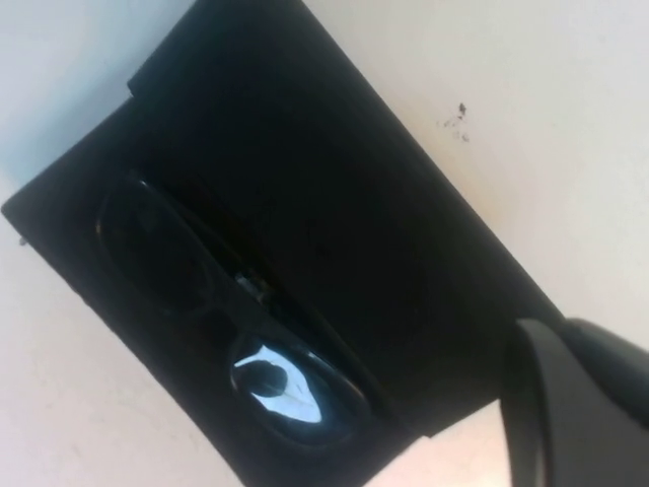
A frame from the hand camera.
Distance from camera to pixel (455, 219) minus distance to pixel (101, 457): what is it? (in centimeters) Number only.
-4.8
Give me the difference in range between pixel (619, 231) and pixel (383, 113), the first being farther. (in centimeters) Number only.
6.7
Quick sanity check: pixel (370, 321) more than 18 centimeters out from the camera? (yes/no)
yes
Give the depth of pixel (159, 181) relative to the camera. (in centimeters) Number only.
23.2
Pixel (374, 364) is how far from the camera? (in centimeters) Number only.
23.9
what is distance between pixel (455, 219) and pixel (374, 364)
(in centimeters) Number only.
6.5
